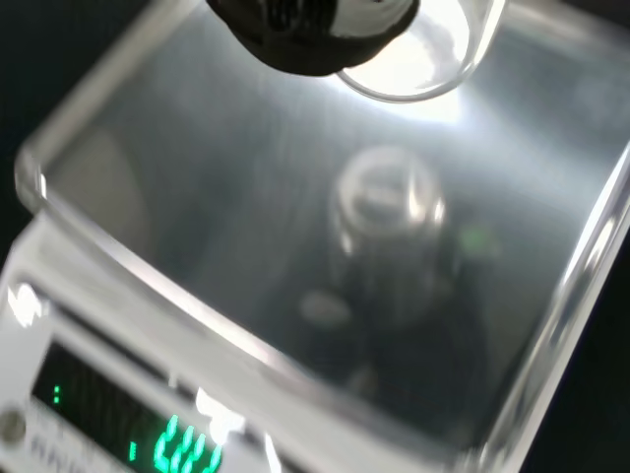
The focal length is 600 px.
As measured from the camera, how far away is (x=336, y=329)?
201mm

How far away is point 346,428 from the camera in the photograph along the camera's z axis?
191 millimetres

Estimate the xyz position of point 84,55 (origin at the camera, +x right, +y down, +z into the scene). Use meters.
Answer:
(-0.116, -0.091, 0.302)

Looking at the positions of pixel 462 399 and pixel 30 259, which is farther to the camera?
pixel 30 259

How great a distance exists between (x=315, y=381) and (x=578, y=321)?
0.090 metres

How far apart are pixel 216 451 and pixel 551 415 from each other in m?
0.134

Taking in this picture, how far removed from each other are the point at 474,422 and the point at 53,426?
0.149 m

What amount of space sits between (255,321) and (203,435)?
42 mm

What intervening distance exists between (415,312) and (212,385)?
0.073 metres

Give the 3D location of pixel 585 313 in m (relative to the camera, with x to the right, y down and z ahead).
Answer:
(0.091, 0.026, 0.207)

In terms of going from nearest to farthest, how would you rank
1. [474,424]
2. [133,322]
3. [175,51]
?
1. [474,424]
2. [133,322]
3. [175,51]

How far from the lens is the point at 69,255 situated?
220 millimetres

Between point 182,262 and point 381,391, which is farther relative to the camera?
point 182,262

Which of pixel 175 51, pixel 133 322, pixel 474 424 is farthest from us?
pixel 175 51

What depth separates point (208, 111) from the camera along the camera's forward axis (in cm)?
25.1

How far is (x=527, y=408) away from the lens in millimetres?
187

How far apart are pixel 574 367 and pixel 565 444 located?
1.24 inches

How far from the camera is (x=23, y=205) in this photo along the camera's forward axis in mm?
289

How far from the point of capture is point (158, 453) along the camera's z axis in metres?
0.208

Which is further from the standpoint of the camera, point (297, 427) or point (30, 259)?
point (30, 259)

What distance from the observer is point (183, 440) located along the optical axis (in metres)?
0.205

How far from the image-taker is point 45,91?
298 millimetres

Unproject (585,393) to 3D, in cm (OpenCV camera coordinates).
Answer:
(10.8, 6.3, 24.6)
